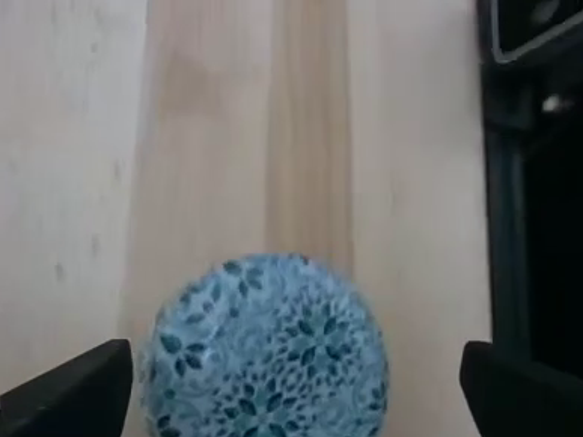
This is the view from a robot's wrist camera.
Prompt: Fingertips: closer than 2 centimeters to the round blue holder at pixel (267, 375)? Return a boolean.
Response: true

